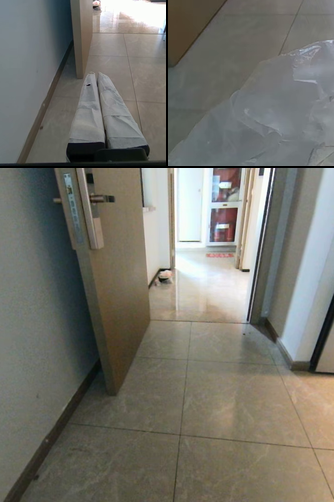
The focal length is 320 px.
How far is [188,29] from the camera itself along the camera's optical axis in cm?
144.9

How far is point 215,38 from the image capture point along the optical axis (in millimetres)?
1484

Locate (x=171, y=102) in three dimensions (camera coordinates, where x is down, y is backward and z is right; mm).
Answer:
(68, -1228, -262)

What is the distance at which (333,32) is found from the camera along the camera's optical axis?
1.312 m

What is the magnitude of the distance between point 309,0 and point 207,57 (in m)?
0.562

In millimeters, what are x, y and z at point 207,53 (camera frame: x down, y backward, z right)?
(-120, -1413, -165)

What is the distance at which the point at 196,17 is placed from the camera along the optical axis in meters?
1.497

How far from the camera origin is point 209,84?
1.253 m

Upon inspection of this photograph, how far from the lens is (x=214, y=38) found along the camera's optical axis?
1486 millimetres

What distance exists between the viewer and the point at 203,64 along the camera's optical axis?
4.449 feet

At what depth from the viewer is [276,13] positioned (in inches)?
60.54

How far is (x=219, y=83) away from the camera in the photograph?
124.4cm

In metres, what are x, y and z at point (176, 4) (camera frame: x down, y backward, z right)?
(-0.302, -1.369, -0.276)
